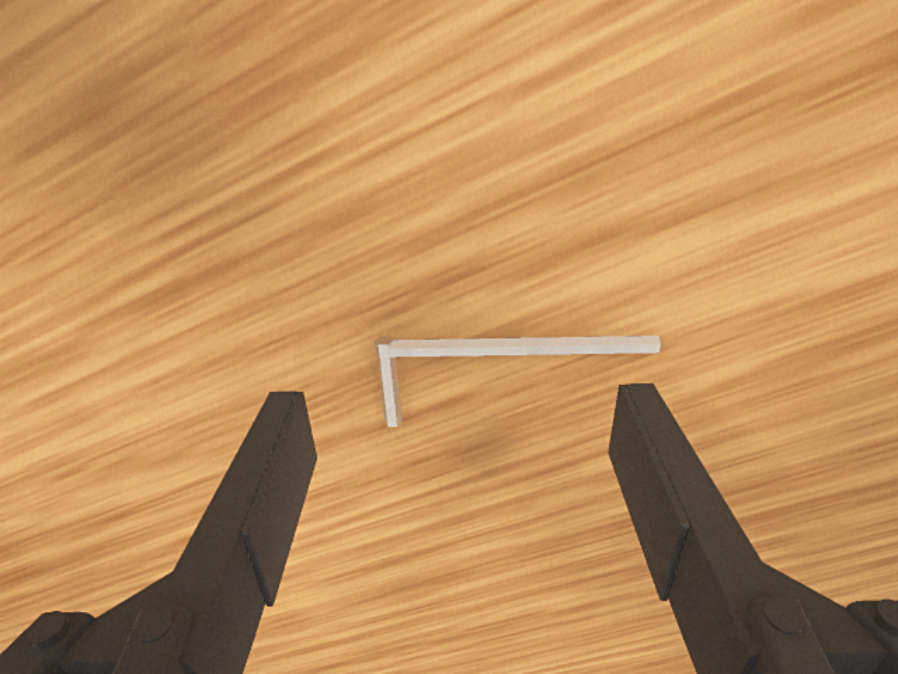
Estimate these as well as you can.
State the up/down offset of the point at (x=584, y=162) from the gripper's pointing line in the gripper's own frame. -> Shift 53 mm up to line up.
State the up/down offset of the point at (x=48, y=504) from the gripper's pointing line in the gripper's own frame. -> Shift 74 mm down to line up.
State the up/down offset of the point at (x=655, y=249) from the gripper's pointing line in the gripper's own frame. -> Shift 30 mm up to line up.
